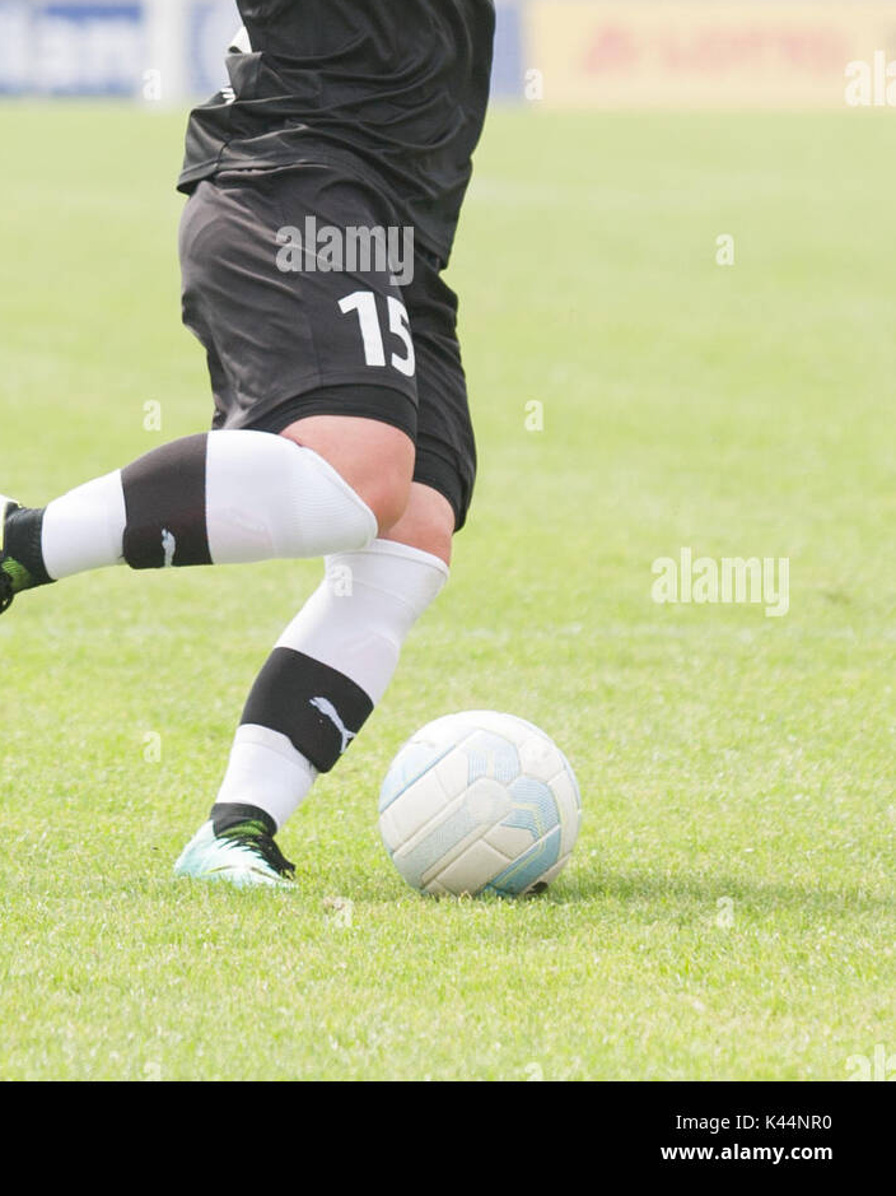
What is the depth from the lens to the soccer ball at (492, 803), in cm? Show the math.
Opposite edges: (377, 805), (581, 805)
Physical size across the line of sight ≈ 32.3 cm
Size in the image = 581 − 377 = 204 px
Focal length ≈ 2600 px
Distance = focal length × physical size ÷ size in the image = 2600 × 32.3 ÷ 204 = 411.7 cm
